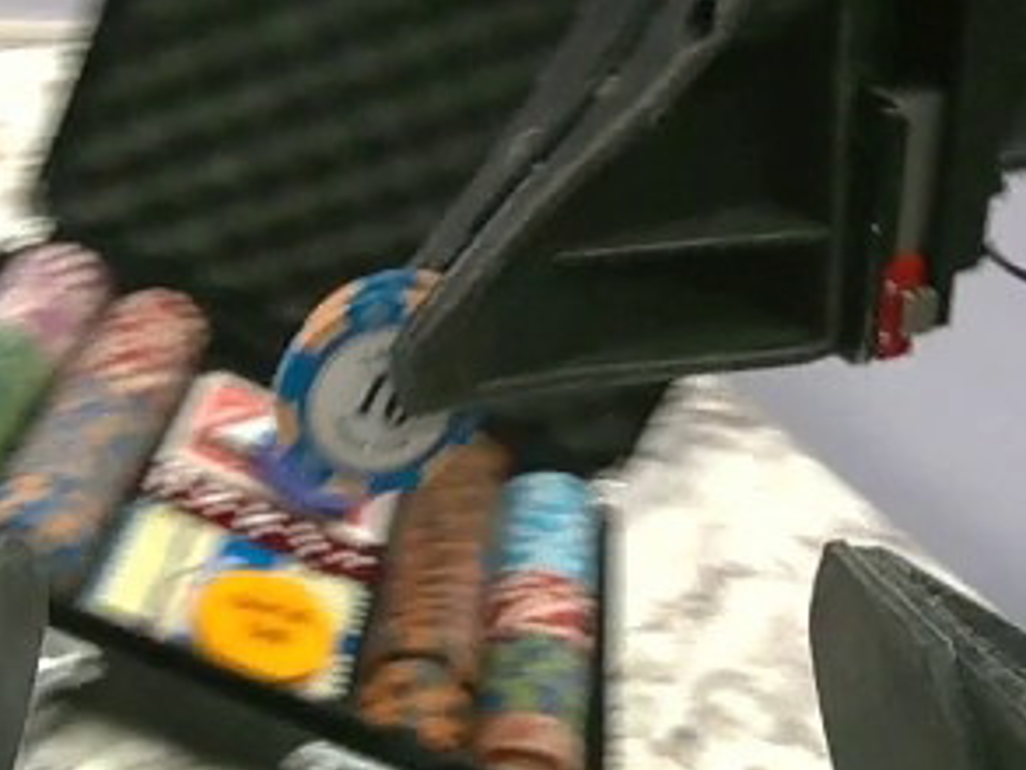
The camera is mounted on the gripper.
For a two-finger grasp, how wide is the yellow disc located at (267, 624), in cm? I'd say 4.7 centimetres.
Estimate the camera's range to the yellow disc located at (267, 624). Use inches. I'd estimate 18.5 inches.
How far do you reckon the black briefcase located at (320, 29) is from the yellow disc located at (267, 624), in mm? Best guess: 251 millimetres.
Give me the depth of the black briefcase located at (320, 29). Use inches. The depth is 22.4 inches.
